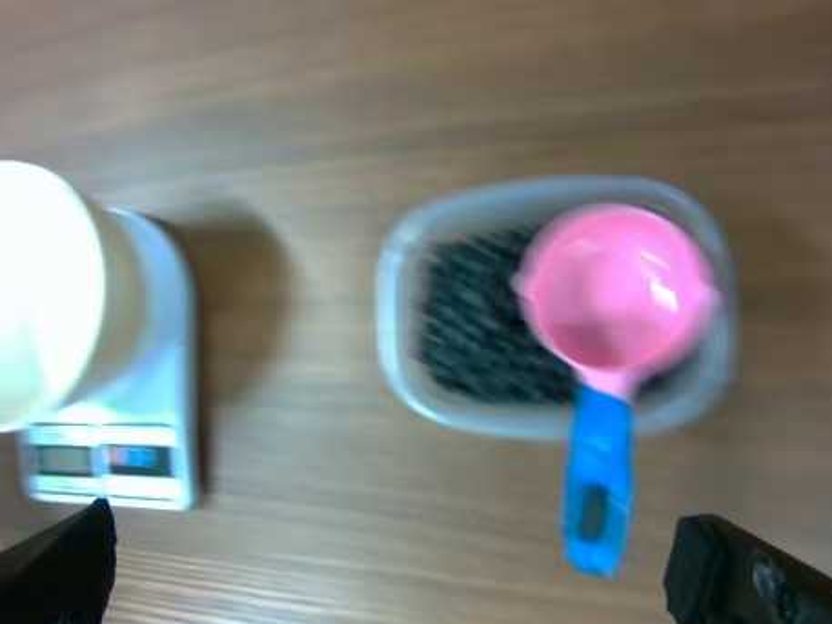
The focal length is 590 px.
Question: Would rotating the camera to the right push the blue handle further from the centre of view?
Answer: no

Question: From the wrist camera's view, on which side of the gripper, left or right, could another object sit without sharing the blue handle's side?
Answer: left

